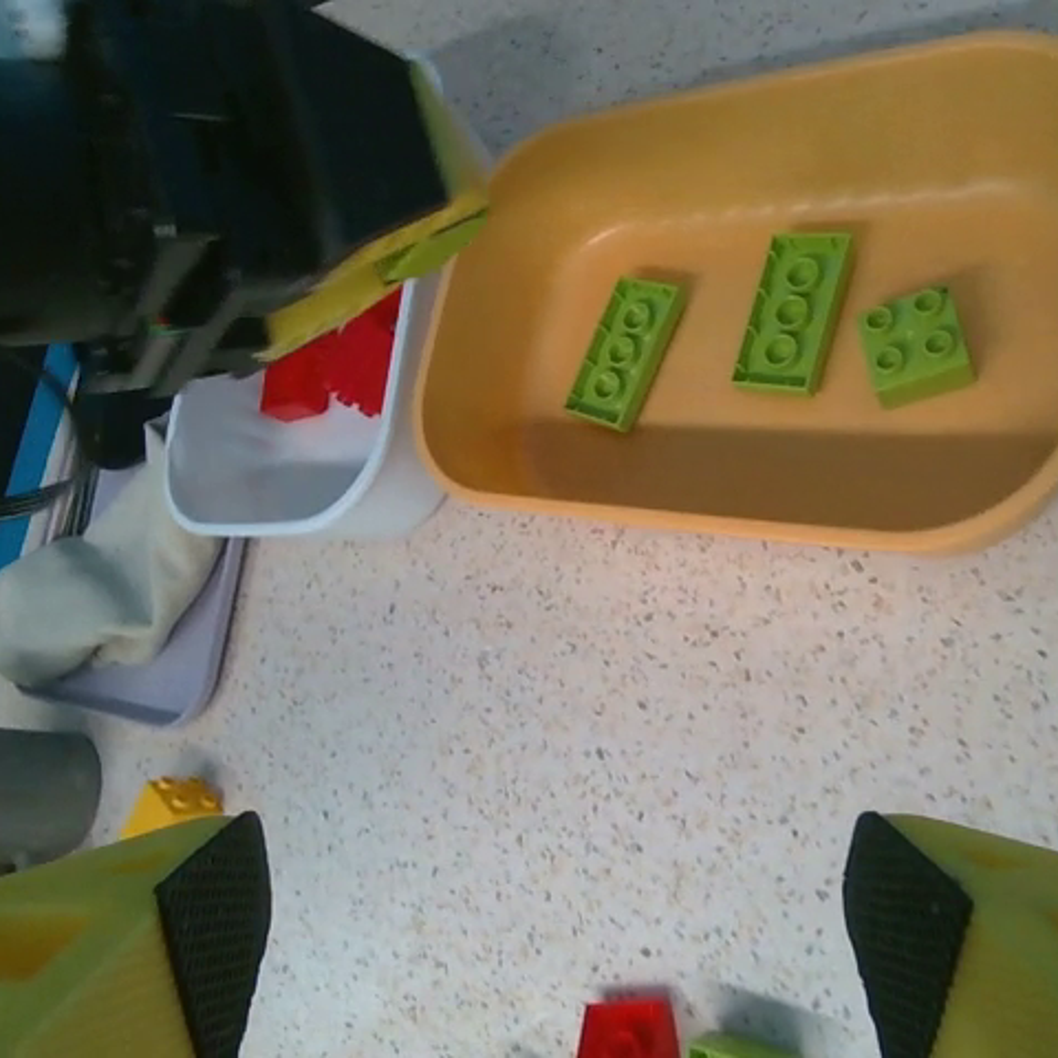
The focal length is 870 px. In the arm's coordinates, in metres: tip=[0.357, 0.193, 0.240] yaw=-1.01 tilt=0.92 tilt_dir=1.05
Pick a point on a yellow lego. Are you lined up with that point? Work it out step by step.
Yellow lego: pixel (166, 805)
Spot straight below the gripper: (933, 832)
Offset right in the picture ≈ -0.358 m
Offset up in the picture ≈ 0.013 m
Picture right, in the arm's axes = (cos(yaw), sin(yaw)) = (cos(-1.01), sin(-1.01)) = (0.532, -0.847)
Picture up, in the arm's axes = (-sin(yaw), cos(yaw)) = (0.847, 0.532)
Move = offset right × picture right + offset up × picture up = -0.358 × (0.532, -0.847) + 0.013 × (0.847, 0.532) = (-0.179, 0.310) m
Goal = tip + move = (0.357, 0.193) + (-0.179, 0.310) = (0.178, 0.503) m
Length of the move = √((-0.179)² + 0.310²) = 0.358 m
Lined up (within 0.02 m)? 0.358 ≥ 0.02, so no
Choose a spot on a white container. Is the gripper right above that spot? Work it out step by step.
White container: pixel (276, 474)
Spot straight below the gripper: (933, 832)
Offset right in the picture ≈ -0.322 m
Offset up in the picture ≈ 0.194 m
Picture right, in the arm's axes = (cos(yaw), sin(yaw)) = (cos(-1.01), sin(-1.01)) = (0.532, -0.847)
Picture up, in the arm's axes = (-sin(yaw), cos(yaw)) = (0.847, 0.532)
Move = offset right × picture right + offset up × picture up = -0.322 × (0.532, -0.847) + 0.194 × (0.847, 0.532) = (-0.007, 0.376) m
Goal = tip + move = (0.357, 0.193) + (-0.007, 0.376) = (0.350, 0.569) m
Length of the move = √((-0.007)² + 0.376²) = 0.376 m
Lined up (within 0.02 m)? 0.376 ≥ 0.02, so no
